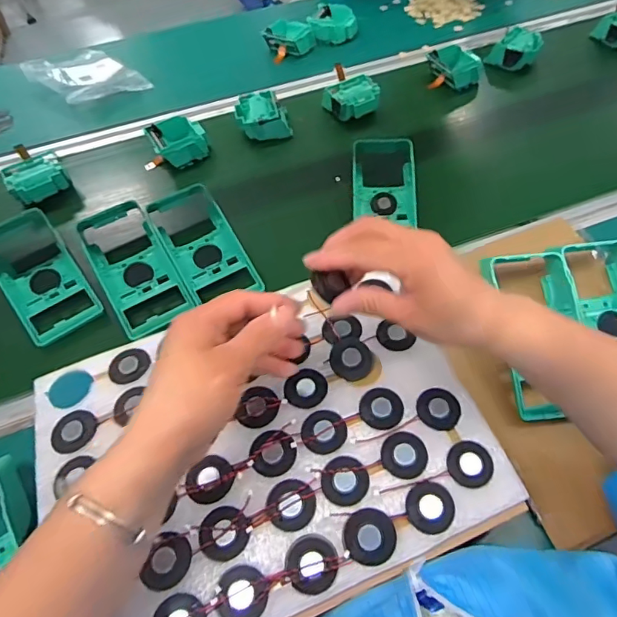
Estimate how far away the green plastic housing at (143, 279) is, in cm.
59.1
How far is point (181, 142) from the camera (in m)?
0.715
